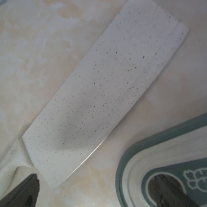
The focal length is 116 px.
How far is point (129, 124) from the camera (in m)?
0.109
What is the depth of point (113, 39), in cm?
11.1
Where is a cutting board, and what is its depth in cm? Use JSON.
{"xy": [202, 135], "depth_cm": 9.0}
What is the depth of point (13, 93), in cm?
15.9
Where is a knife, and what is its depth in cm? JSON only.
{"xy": [104, 89], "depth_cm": 11.5}
